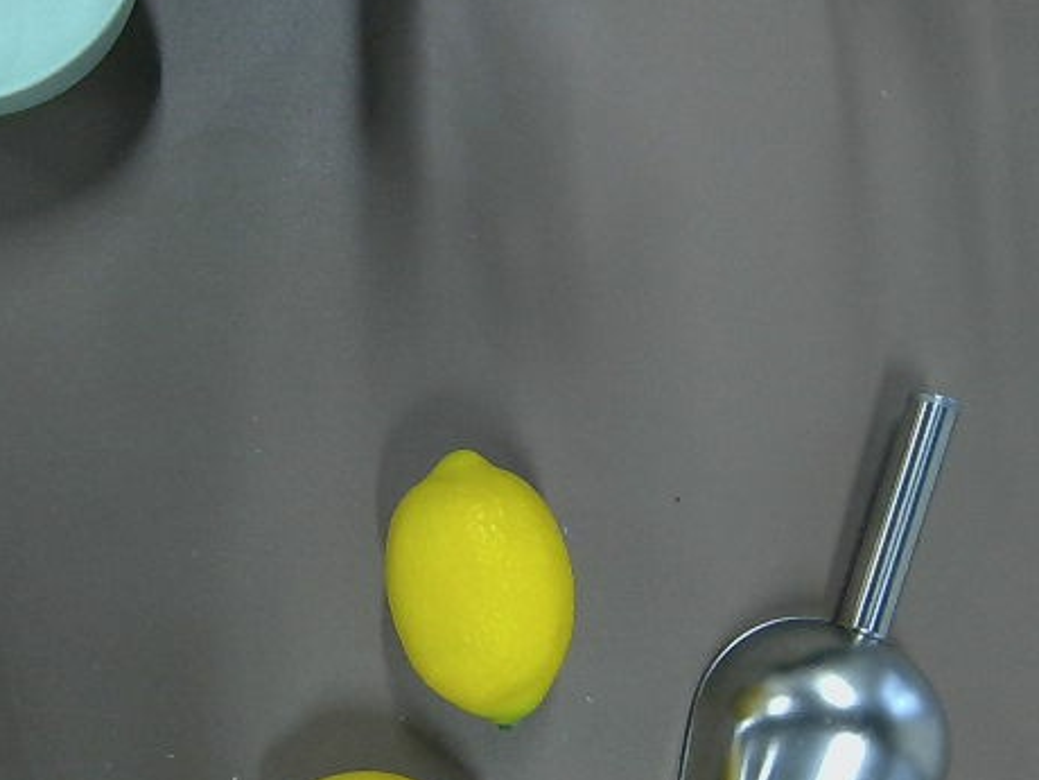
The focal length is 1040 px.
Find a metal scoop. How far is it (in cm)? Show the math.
Position in the image: (816, 749)
Opposite edges: (717, 656), (925, 681)
Span in the image = √((925 - 717)² + (681 - 656)²) = 209 px
Real span ≈ 7.5 cm
Distance = focal length · real span / span in the image = 1040 · 7.5 / 209 = 37.3 cm
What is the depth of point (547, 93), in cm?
42.0
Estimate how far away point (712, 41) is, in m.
0.43
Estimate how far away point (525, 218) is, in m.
0.41
